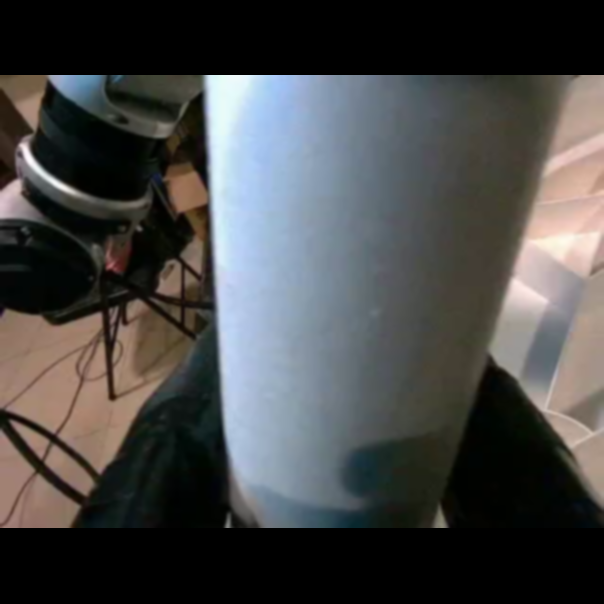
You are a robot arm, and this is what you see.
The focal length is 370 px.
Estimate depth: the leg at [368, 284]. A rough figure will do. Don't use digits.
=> five centimetres
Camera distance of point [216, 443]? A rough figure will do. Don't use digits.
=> seven centimetres
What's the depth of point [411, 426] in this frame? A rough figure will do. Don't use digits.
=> six centimetres
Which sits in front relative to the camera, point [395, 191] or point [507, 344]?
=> point [395, 191]
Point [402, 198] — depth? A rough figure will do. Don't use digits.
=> four centimetres
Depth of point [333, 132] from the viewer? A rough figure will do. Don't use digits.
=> four centimetres
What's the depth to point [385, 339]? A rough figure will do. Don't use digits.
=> five centimetres
